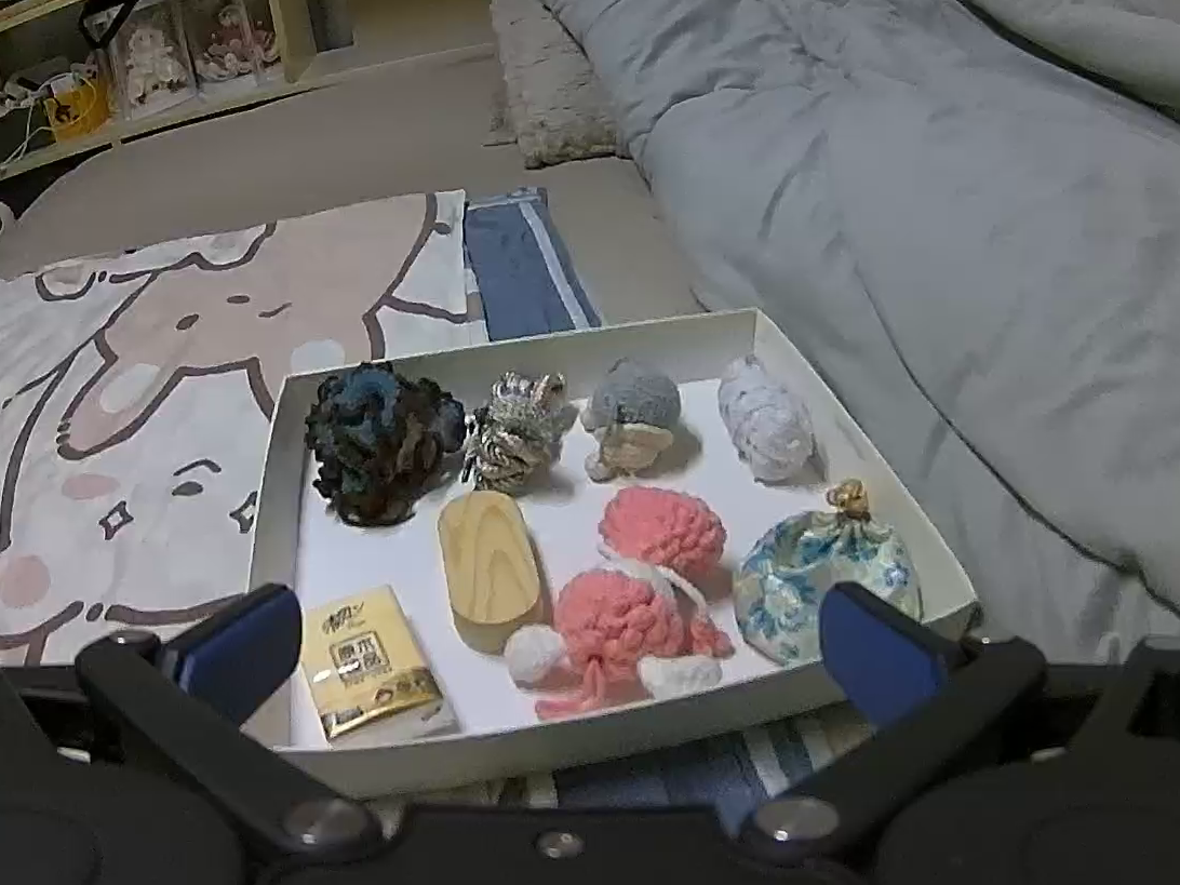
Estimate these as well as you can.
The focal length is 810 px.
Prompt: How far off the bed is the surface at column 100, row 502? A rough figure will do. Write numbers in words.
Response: Zero centimetres

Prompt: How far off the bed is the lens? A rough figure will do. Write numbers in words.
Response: Thirty-two centimetres

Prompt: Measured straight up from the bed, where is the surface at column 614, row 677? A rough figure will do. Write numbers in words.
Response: Three centimetres

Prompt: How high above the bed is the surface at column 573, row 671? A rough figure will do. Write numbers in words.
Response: Three centimetres

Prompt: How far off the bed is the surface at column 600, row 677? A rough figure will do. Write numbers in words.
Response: Three centimetres

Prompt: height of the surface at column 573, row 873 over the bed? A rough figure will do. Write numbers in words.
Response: Twenty-six centimetres

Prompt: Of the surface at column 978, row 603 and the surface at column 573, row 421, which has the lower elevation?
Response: The surface at column 573, row 421

